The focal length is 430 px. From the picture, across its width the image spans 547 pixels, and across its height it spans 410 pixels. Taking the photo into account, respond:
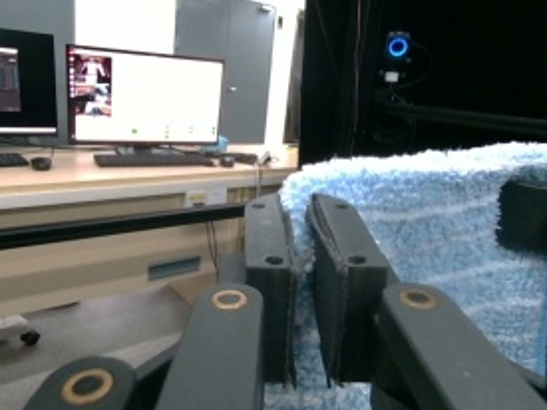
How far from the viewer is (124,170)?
1468 millimetres

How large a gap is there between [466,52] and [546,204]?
4.224 feet

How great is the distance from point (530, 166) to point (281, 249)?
115 millimetres

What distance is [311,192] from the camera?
0.393ft

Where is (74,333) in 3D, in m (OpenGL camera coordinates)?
(-0.828, -0.534, -1.744)

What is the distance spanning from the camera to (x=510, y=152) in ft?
0.53

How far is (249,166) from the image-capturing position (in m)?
1.74

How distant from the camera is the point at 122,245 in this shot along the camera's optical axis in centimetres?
143.5

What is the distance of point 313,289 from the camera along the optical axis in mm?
101

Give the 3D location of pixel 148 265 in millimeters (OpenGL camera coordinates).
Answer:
(-448, -216, -1515)

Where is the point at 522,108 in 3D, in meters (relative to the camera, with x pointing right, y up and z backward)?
(0.653, 0.254, -1.169)

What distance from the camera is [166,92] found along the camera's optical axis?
1698mm

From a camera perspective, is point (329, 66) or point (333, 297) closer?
point (333, 297)

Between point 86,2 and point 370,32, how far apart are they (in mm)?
3307

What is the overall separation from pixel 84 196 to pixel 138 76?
586 millimetres

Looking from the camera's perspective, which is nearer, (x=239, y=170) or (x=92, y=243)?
(x=92, y=243)

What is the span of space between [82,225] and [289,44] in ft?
15.35

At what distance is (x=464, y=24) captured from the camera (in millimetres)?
1269

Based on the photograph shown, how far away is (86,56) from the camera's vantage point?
1.49 meters

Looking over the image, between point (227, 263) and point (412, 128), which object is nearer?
point (227, 263)

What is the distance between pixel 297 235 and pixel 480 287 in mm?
92

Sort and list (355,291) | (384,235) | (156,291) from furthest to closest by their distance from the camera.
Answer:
(156,291)
(384,235)
(355,291)

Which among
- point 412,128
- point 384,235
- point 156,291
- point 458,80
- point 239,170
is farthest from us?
point 156,291
